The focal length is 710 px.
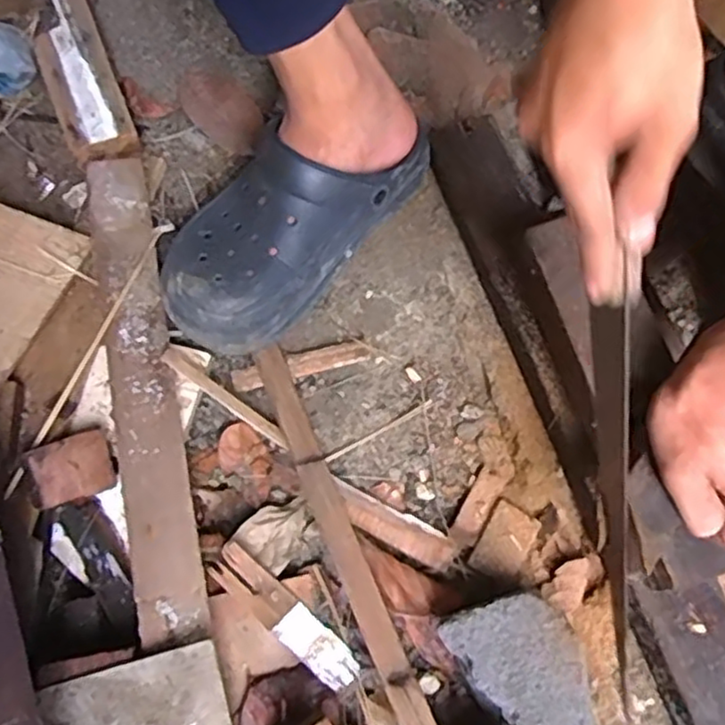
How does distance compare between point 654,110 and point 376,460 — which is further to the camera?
point 376,460

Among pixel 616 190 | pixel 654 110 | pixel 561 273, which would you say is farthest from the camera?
pixel 561 273

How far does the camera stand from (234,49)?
682mm

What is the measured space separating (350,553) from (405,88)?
422 millimetres

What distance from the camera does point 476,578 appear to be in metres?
0.551

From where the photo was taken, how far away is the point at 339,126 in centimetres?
52.9

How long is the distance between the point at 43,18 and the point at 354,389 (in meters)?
0.462

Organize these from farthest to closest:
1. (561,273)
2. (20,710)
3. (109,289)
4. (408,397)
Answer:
(408,397) > (109,289) > (561,273) > (20,710)

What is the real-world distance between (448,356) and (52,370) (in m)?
0.319

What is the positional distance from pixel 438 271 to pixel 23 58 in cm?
40.5

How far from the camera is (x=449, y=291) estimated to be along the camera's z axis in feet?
2.011

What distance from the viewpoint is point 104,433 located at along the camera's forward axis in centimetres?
52.0

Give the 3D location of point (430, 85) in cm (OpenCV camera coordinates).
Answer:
(6.4, -26.2, 66.8)

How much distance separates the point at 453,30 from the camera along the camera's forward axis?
70.1 cm

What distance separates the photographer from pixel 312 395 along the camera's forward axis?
0.576 m

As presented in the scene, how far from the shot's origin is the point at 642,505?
42.5 cm

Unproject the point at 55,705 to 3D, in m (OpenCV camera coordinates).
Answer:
(-0.187, 0.209, 0.437)

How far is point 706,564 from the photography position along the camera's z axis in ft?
1.521

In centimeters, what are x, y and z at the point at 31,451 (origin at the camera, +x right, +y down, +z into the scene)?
(-22.6, 6.0, 48.7)

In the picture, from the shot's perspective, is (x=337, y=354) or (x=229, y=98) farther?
(x=229, y=98)

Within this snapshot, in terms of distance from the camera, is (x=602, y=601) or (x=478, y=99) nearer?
(x=602, y=601)

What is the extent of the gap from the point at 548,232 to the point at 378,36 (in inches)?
11.91

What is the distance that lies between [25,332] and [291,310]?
0.645 ft
